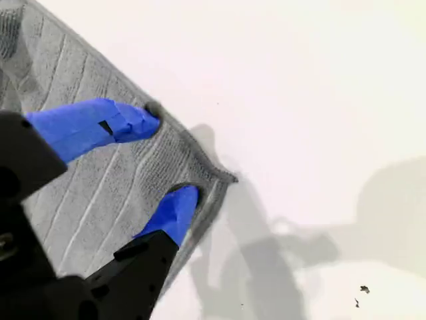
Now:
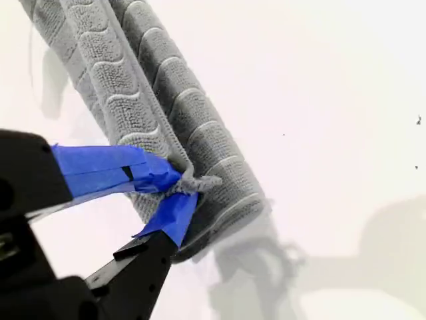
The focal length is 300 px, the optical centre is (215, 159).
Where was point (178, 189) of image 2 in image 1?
moved
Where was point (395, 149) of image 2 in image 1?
out of view
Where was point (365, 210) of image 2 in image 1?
out of view
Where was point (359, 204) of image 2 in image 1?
out of view
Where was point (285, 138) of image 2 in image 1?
out of view
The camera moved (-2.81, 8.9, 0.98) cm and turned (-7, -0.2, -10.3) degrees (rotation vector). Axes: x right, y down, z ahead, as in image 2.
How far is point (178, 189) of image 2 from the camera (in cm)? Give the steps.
In image 1: it moved, so can't triangulate
Depth ≈ 12.8 cm
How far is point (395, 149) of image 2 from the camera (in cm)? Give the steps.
In image 1: out of view, so can't triangulate
Depth ≈ 14.4 cm
